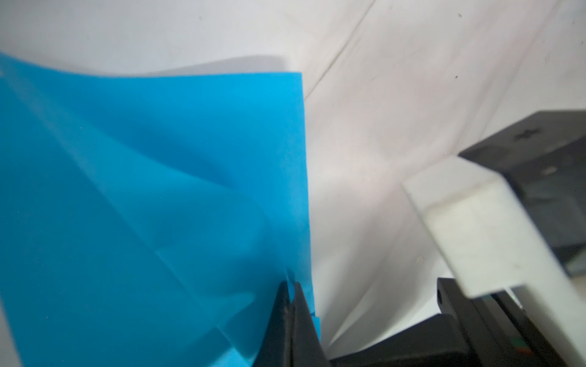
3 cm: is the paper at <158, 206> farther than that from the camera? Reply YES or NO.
YES
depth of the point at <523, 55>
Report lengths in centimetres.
16.1 cm
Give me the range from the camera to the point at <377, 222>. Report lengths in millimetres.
118 mm
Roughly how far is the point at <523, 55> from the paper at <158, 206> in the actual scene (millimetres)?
266 mm
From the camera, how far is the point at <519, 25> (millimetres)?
152 mm
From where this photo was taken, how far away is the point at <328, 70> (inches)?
3.5 in
